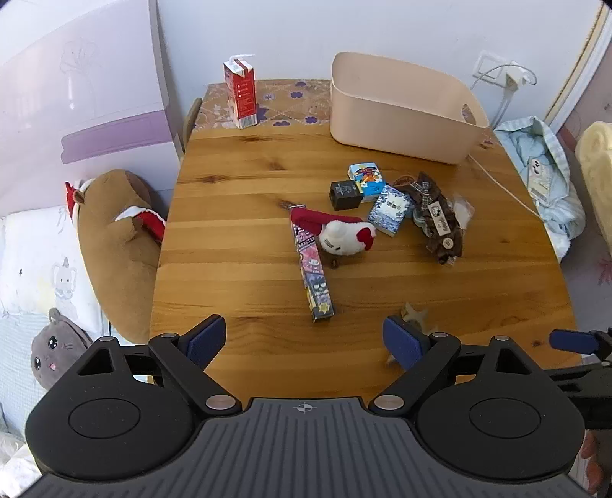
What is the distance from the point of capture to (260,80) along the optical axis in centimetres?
59.0

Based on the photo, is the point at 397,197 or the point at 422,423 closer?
the point at 422,423

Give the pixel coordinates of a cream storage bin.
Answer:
(402,115)

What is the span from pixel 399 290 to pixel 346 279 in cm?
8.1

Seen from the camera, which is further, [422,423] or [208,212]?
[208,212]

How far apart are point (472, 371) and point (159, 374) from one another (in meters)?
0.132

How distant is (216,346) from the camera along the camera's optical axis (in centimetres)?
10.9

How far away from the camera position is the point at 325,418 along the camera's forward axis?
51 millimetres

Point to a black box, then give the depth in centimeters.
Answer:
[345, 195], 35.7 centimeters

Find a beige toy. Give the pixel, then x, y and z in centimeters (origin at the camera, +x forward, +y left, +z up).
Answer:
(415,316), at (30.0, -15.6, -8.5)

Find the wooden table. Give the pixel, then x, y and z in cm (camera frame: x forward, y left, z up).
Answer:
(237, 230), at (35.6, 10.5, 4.0)

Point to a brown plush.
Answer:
[115,245]

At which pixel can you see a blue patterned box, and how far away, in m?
(391,209), 0.359 m

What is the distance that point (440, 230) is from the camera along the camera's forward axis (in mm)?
312

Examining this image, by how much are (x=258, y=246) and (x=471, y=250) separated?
14.74 inches

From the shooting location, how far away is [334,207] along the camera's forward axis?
1.243 ft

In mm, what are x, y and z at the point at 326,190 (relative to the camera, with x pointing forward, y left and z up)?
(400, -37, 115)

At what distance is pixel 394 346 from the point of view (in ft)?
0.356

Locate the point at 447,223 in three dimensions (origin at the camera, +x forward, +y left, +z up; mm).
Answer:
(312, -219, 50)

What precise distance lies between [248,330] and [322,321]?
0.098 meters

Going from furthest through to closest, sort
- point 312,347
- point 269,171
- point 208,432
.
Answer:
point 269,171, point 312,347, point 208,432

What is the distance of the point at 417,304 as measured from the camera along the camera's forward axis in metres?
0.311

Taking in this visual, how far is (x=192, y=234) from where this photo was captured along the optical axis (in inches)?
13.77
